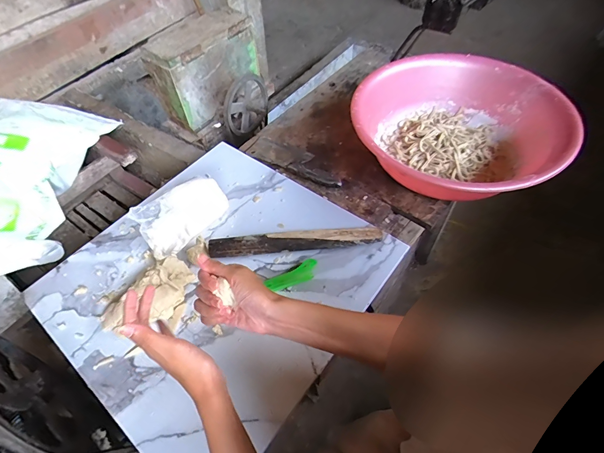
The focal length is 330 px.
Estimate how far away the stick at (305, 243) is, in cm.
59.8
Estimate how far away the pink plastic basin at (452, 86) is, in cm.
69.4
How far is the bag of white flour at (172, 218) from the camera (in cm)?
61.7
